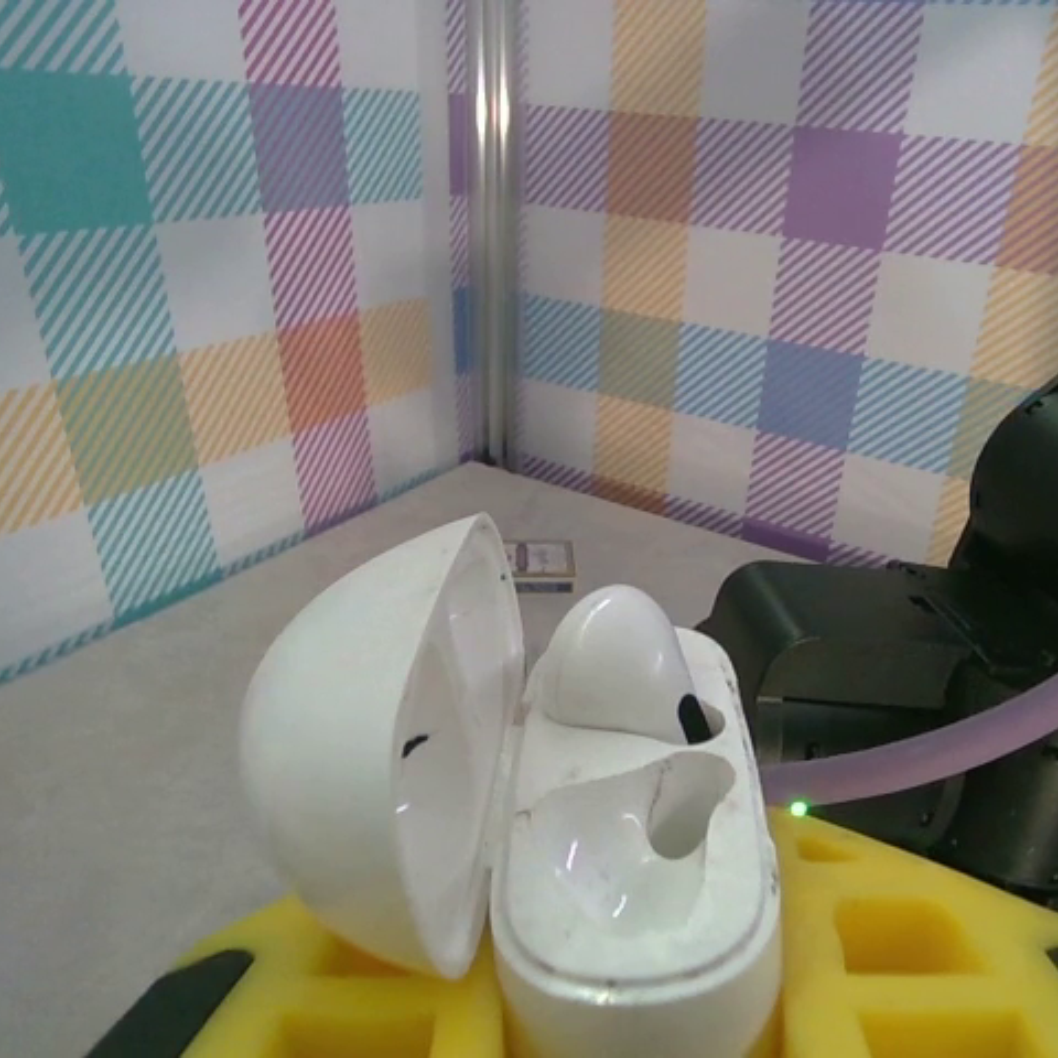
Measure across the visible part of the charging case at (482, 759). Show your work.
True span ≈ 3.9 cm
Endpoints: (278, 638), (778, 935)
Apparent span = √((778 - 278)² + (935 - 638)²) = 582 px
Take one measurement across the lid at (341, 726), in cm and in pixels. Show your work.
True span ≈ 2.0 cm
Endpoints: (246, 711), (500, 751)
Apparent span = √((500 - 246)² + (751 - 711)²) = 257 px
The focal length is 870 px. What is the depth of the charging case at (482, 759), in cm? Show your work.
Depth = focal length × true span / apparent span = 870 × 3.9 / 582 = 5.8 cm
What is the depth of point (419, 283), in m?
0.815
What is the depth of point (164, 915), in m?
0.393
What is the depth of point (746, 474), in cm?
84.3
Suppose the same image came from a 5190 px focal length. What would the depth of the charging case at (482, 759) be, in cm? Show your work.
Depth = focal length × true span / apparent span = 5190 × 3.9 / 582 = 34.8 cm
